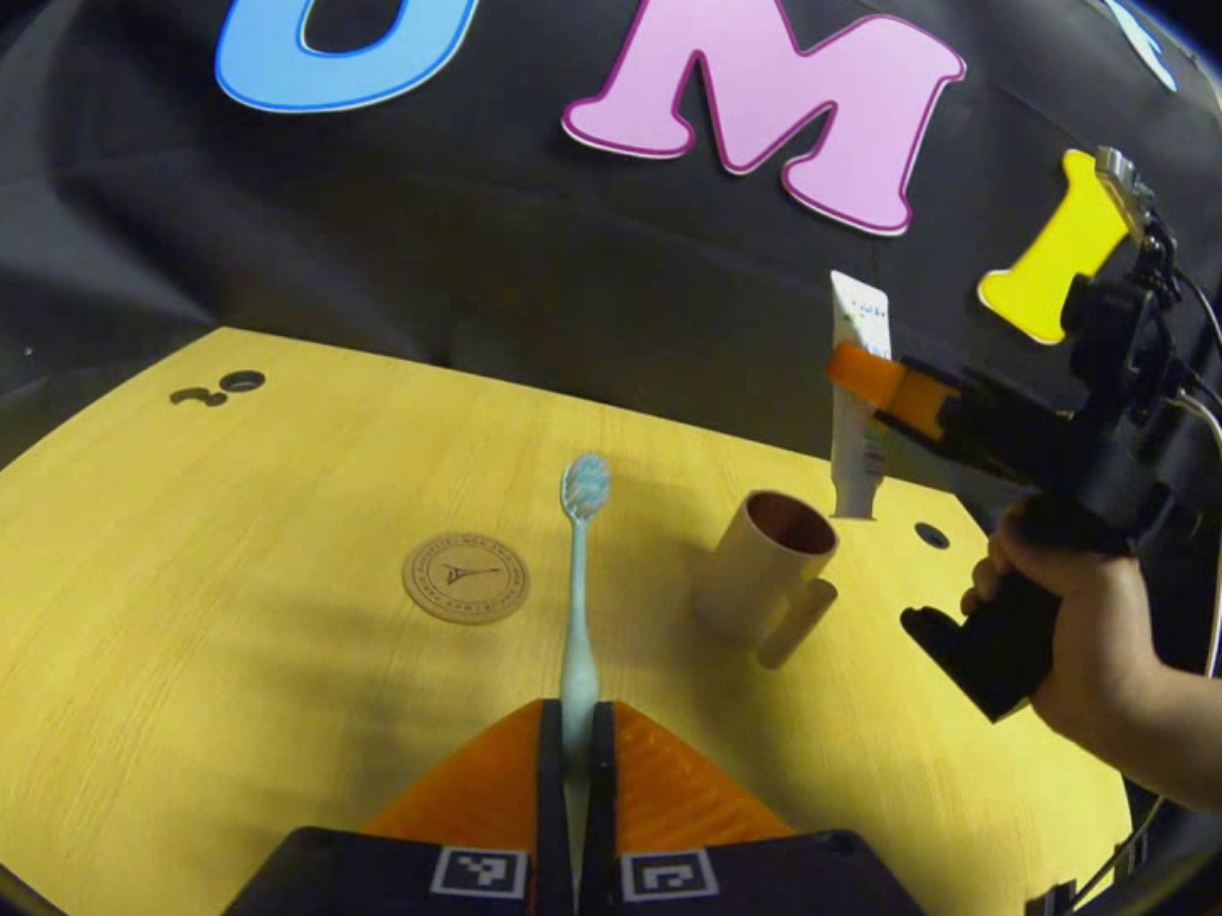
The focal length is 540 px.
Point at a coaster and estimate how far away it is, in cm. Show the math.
Pixel: (466, 577)
Edge pixels: (402, 573), (531, 583)
Span in the image = sqrt((531 - 402)**2 + (583 - 573)**2) = 129 px
Real span ~ 9.1 cm
Depth = focal length * real span / span in the image = 540 * 9.1 / 129 = 38.1 cm
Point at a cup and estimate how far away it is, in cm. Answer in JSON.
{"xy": [762, 572], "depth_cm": 33.5}
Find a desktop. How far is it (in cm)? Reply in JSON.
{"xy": [182, 597], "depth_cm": 27.2}
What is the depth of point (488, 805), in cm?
8.4
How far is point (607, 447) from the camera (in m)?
0.565
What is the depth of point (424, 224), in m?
0.470
